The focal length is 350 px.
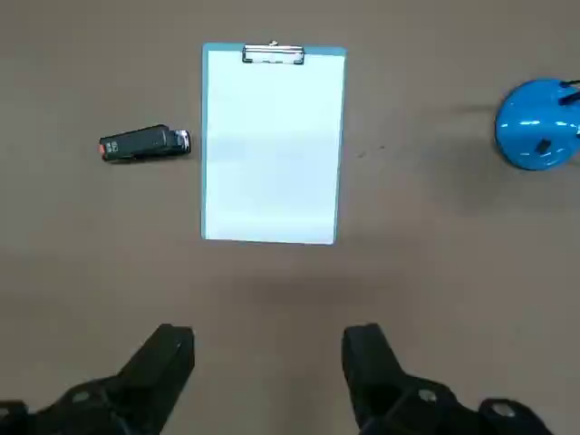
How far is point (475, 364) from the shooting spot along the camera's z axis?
60.8 cm

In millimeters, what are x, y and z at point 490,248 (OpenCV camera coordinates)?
(329, 46, 579)

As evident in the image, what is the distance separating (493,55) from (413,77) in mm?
126

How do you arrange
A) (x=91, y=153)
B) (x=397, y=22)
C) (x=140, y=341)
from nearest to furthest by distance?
(x=397, y=22) → (x=91, y=153) → (x=140, y=341)

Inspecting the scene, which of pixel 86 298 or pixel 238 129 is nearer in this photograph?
pixel 238 129

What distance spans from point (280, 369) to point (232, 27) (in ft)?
1.866

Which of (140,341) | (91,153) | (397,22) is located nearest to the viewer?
(397,22)

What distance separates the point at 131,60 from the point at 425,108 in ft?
1.533

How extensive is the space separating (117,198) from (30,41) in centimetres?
27.3

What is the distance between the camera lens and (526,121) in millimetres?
525

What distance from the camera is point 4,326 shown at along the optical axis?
0.611 m

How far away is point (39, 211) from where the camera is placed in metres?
0.581

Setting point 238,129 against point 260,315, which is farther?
point 260,315

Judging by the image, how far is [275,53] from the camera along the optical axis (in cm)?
53.7

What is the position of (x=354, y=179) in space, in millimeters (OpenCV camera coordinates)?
(100, -67, 566)

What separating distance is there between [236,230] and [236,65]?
0.853 feet

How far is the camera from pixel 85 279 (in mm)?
597

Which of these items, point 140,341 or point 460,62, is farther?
point 140,341

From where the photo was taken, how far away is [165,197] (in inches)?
22.65

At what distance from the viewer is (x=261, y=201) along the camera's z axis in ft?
1.878

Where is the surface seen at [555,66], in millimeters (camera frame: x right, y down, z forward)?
(406, -239, 537)

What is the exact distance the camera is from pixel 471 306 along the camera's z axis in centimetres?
59.3

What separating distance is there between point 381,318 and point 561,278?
310mm
